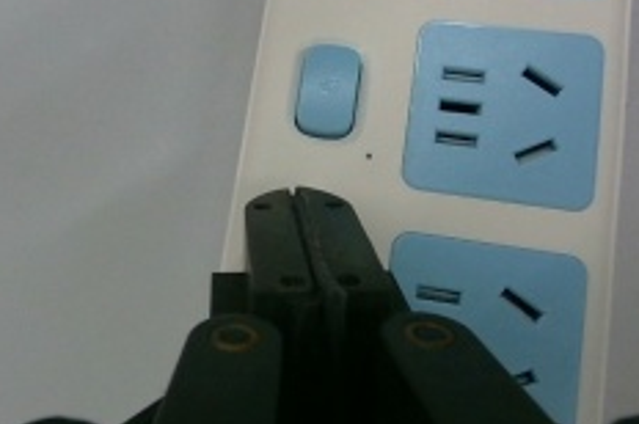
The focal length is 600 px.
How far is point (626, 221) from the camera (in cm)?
13.5
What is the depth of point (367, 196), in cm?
11.3
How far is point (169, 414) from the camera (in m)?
0.06
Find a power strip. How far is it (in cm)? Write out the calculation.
Location: (436, 100)
Edge pixels: (247, 126), (618, 152)
Size in pixels = sqrt((618 - 247)^2 + (152 - 126)^2) = 372 px
Actual size: about 6.9 cm
Depth = focal length * actual size / size in pixels = 600 * 6.9 / 372 = 11.1 cm
